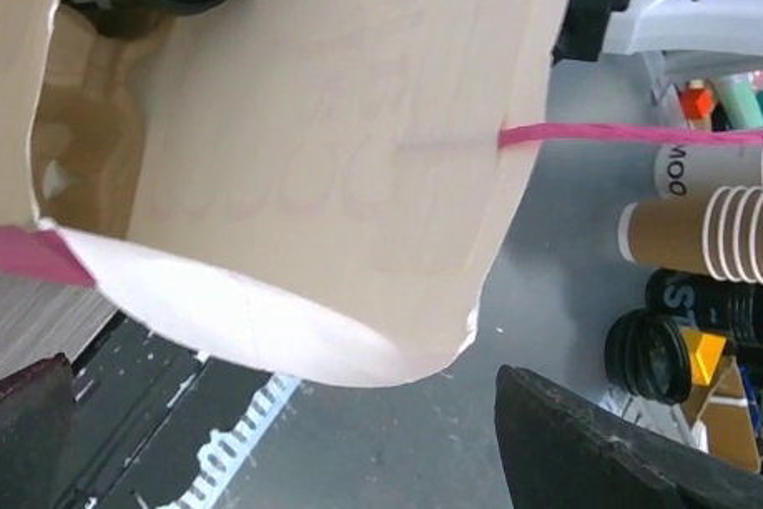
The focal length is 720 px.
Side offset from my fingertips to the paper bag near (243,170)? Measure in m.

The side offset from the fingertips to the paper bag near (243,170) works out to 0.017 m left.

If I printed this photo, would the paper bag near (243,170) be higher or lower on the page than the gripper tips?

In the photo, the paper bag near (243,170) appears higher than the gripper tips.

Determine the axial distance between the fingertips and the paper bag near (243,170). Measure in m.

Measured along the approach axis, the fingertips are short of the paper bag near (243,170) by 0.137 m.

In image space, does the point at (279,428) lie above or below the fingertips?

The point at (279,428) appears below the fingertips in the image.

